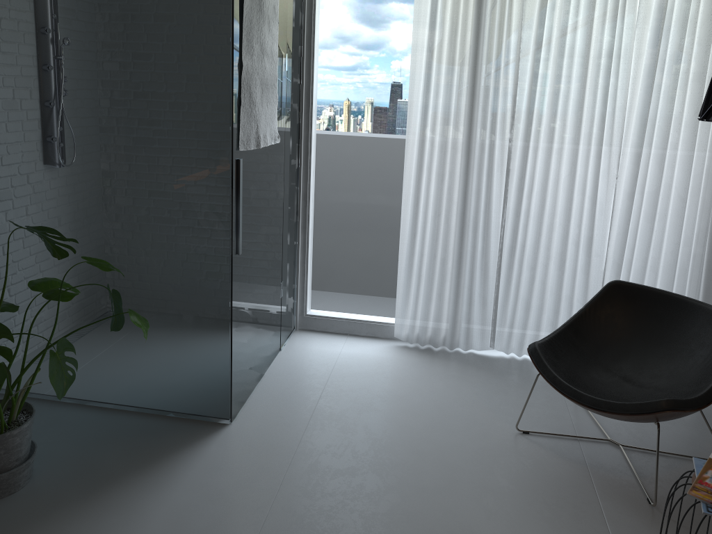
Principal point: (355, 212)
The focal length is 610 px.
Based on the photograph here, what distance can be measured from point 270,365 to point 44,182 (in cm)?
157

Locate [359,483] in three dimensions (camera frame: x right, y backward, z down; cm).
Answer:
(1, -255, 113)

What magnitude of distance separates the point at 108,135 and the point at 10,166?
0.53m

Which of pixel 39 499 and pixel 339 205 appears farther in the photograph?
pixel 339 205

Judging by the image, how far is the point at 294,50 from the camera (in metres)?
3.56

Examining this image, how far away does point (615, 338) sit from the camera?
122 inches

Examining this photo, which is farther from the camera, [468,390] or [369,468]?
[468,390]

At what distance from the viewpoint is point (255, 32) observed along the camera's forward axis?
111 inches

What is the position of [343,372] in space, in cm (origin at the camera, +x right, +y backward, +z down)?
(-7, -353, 92)

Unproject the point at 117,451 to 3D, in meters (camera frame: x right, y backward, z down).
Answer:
(-1.05, -2.70, 1.05)

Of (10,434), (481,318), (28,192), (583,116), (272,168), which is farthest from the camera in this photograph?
(481,318)

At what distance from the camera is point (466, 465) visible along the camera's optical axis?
8.88 feet

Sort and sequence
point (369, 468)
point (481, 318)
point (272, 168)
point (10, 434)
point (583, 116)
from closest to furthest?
point (10, 434), point (369, 468), point (272, 168), point (583, 116), point (481, 318)

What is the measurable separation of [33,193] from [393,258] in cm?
209

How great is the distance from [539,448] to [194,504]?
5.11ft

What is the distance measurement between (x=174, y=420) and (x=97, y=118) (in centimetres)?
147

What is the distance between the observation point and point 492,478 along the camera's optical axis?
263 centimetres

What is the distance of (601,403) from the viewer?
255 centimetres

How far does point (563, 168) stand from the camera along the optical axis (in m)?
3.60

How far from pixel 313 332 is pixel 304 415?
3.39 ft

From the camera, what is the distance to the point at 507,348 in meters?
3.81

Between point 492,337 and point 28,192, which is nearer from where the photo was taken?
point 28,192

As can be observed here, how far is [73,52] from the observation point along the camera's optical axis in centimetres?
271
